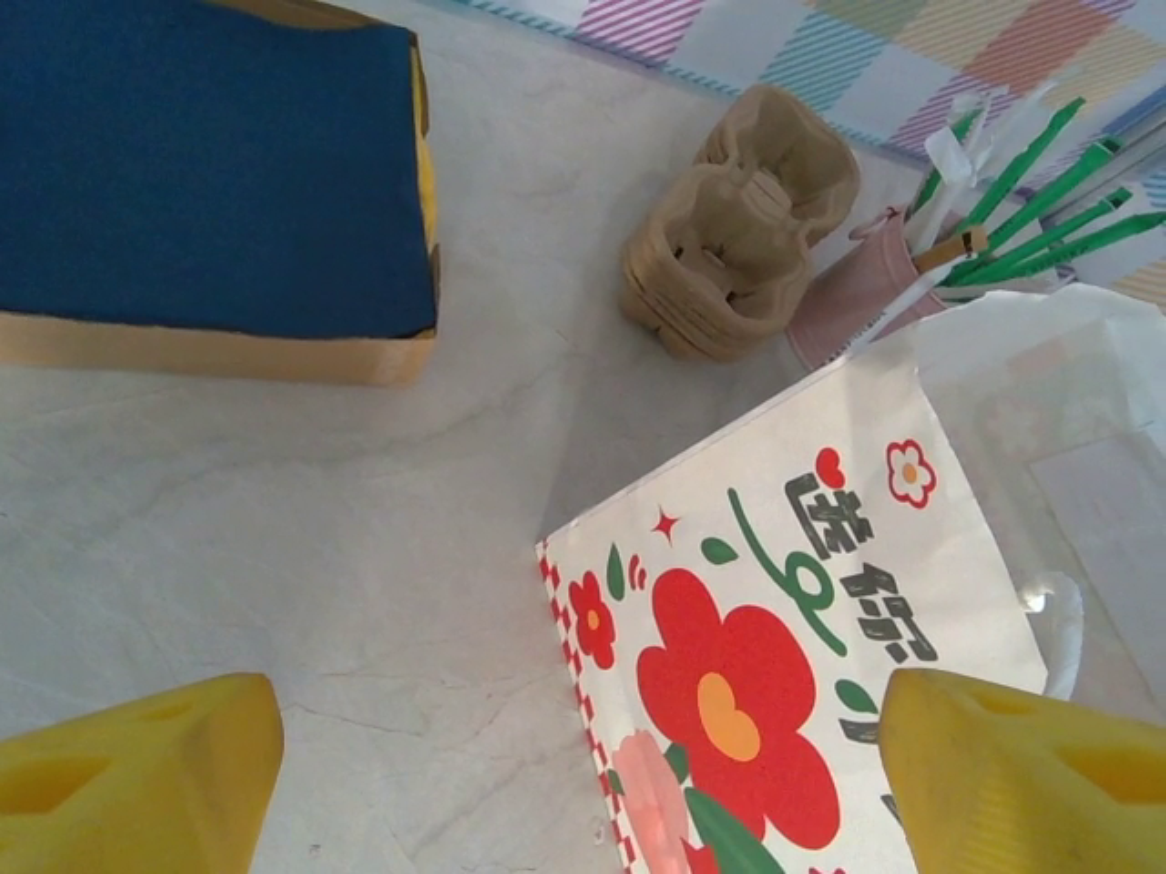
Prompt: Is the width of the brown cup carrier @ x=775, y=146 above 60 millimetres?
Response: Yep

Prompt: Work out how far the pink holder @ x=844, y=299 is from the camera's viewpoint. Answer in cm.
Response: 50

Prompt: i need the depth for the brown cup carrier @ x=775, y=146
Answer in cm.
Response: 52

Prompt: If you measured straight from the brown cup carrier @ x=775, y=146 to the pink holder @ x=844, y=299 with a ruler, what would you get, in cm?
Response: 12

